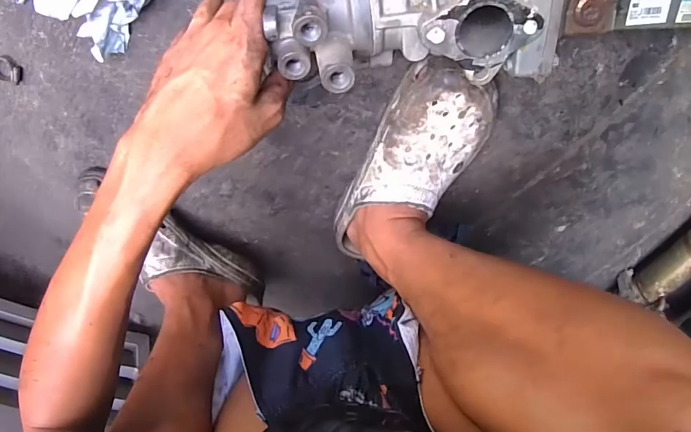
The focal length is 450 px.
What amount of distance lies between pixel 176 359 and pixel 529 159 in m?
0.476

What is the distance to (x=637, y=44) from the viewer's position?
0.404m

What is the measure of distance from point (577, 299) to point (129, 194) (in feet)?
0.903

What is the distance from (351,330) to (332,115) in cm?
22.2

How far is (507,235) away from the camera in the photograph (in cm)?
67.8

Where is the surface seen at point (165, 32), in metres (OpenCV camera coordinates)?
(-0.168, -0.159, 0.358)

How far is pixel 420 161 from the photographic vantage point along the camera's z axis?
16.72 inches

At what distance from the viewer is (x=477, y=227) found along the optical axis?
2.116ft

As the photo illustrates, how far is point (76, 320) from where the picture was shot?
0.242 meters

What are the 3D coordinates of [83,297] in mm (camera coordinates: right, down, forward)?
(-164, 57, 243)

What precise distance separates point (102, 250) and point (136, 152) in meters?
0.063

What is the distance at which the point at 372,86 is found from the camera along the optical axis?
0.425 meters

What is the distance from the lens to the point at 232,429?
363 mm

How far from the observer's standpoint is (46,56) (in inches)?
14.01

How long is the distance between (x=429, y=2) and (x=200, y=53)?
0.501 feet

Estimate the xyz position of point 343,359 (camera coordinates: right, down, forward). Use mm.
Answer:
(-4, 139, 419)

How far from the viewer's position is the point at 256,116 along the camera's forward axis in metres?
0.275
